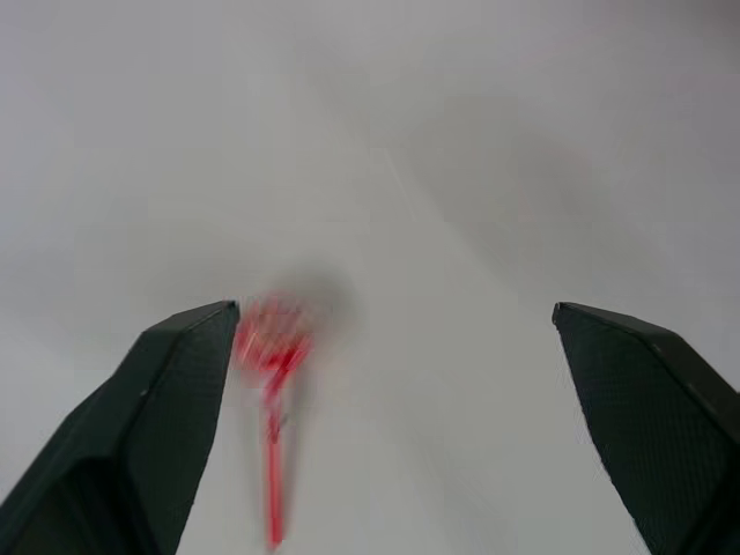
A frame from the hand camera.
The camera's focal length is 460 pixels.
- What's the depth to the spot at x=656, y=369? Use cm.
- Around 6.9cm
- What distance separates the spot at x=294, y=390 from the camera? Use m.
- Around 0.186m
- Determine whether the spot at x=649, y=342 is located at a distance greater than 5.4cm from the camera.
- Yes
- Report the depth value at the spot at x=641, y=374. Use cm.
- Around 7.3cm
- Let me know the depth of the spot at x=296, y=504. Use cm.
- Around 18.0cm
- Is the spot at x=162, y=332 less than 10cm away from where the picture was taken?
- Yes
